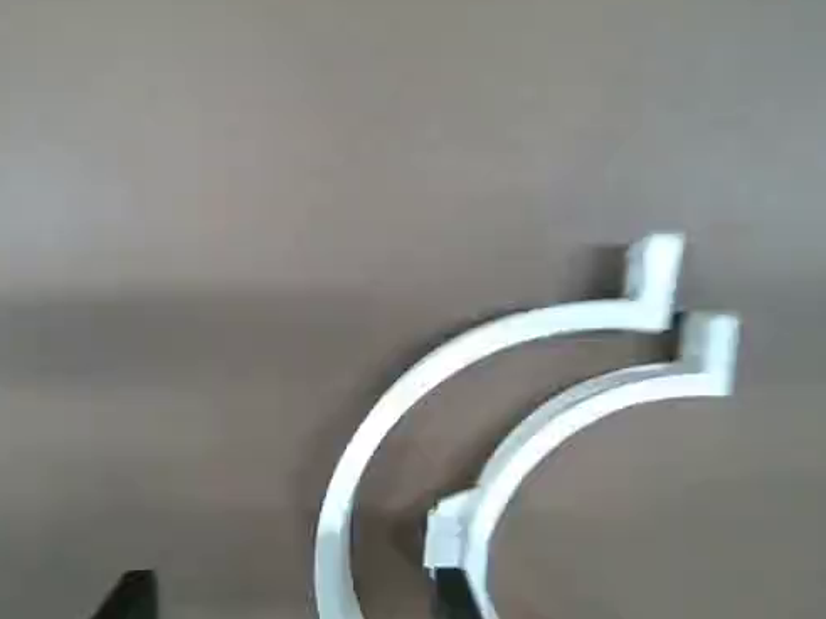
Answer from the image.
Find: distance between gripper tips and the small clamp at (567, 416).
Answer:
Around 8.4 centimetres.
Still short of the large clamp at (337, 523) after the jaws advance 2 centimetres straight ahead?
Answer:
Yes.
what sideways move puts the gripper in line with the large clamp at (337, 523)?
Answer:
Right 0.9 centimetres.
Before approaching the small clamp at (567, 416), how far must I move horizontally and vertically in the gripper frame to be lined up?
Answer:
Right 7.2 centimetres / up 3.6 centimetres.
